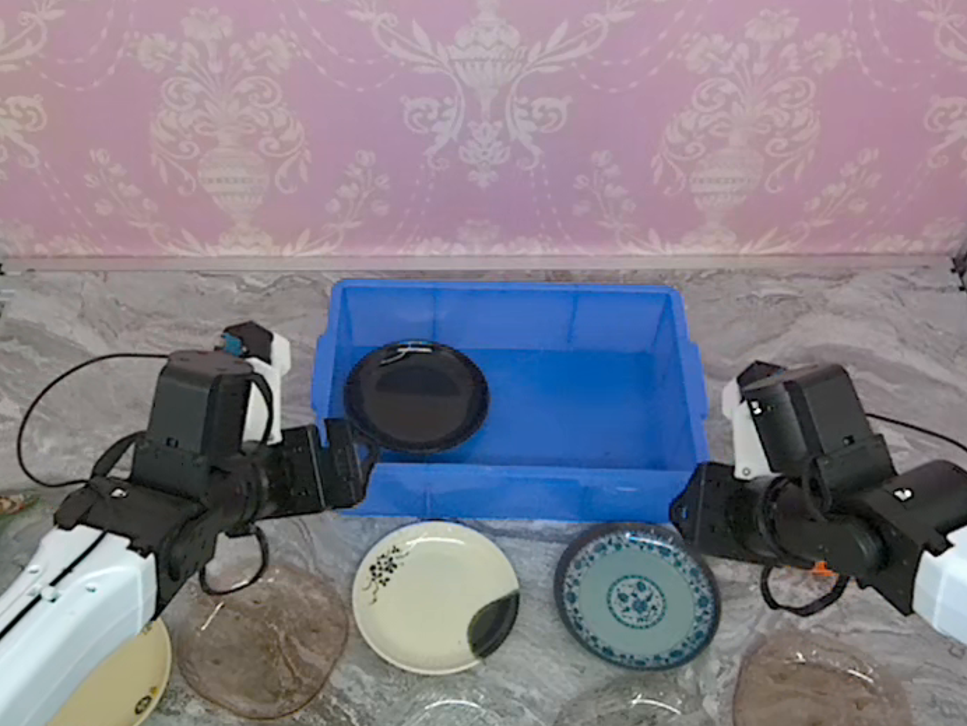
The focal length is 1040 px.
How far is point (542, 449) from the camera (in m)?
1.077
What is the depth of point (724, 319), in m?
1.192
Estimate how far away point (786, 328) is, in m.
1.179
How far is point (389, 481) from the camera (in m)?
1.019
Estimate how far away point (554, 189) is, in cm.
119.2
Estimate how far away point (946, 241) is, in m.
1.265
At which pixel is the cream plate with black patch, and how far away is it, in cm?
(436, 596), 96.0 cm
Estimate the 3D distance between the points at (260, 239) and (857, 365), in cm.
70.0
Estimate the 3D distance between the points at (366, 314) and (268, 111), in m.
0.240
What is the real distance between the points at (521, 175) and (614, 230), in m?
0.146
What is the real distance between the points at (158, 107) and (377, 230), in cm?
28.7
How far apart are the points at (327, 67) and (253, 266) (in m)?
0.289
